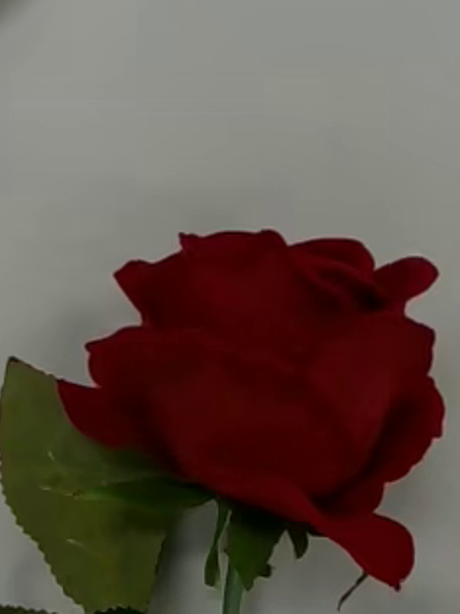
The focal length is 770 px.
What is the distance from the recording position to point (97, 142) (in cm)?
23.3

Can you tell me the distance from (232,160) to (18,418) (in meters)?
0.102

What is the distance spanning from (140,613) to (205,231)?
4.26 inches

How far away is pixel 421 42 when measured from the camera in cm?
25.4

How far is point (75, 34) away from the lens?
239 millimetres

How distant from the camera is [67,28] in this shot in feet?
0.785

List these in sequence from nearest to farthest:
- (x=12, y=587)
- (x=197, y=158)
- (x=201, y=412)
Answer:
(x=201, y=412) < (x=12, y=587) < (x=197, y=158)

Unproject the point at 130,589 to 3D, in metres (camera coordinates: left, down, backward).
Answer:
(0.026, 0.073, -0.198)

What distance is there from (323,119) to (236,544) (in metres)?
0.137

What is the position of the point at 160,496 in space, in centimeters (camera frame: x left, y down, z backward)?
(1.7, 4.7, -18.9)

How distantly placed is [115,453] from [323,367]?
60 mm

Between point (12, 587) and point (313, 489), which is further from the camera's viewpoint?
point (12, 587)

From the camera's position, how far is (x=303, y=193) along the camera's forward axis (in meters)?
0.237

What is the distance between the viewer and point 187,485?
19.1 centimetres

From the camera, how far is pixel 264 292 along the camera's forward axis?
15.9cm

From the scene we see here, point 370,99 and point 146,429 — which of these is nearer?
point 146,429

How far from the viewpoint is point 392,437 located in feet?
0.563

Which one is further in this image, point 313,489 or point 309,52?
point 309,52

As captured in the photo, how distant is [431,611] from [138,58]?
185 mm

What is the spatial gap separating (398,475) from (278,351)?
1.64 inches

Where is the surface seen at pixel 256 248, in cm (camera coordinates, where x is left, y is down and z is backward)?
(-0.5, -1.2, -16.0)

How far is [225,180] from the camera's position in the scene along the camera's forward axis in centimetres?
23.5

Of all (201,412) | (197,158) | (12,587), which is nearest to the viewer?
(201,412)
